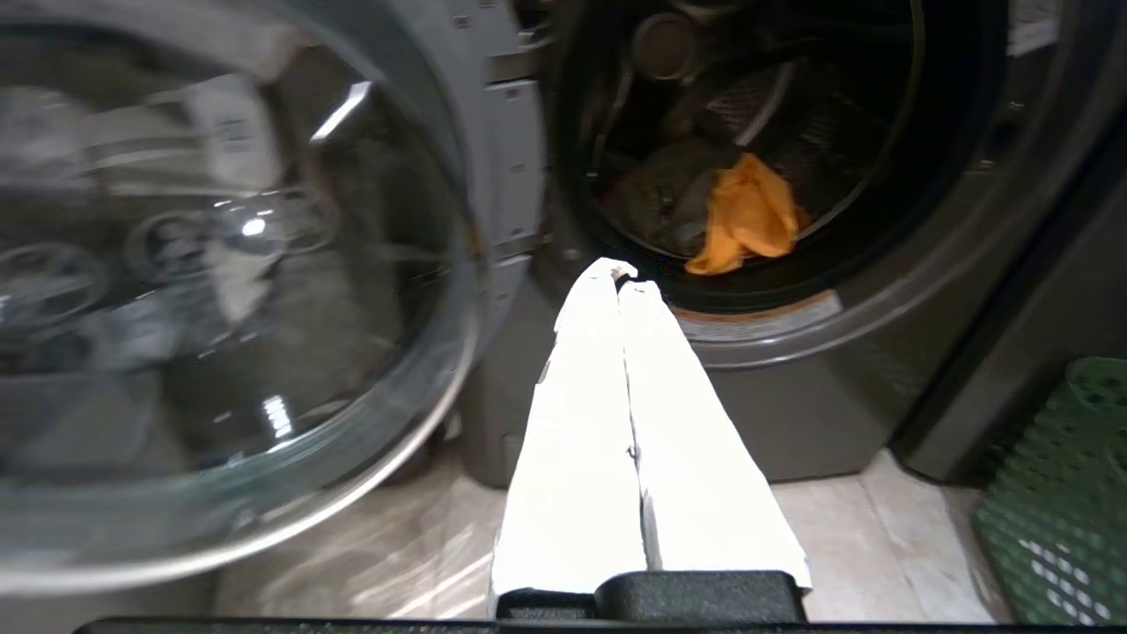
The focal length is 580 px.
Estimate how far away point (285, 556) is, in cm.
82.5
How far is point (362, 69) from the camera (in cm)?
36.0
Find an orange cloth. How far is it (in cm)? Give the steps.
Location: (747, 215)
Opposite edges: (736, 269), (770, 168)
Span in the image = √((770 − 736)² + (269 − 168)²) = 107 px
Physical span ≈ 13.7 cm
Distance = focal length × physical span ÷ span in the image = 580 × 13.7 ÷ 107 = 74.3 cm
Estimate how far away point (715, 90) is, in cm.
105.8
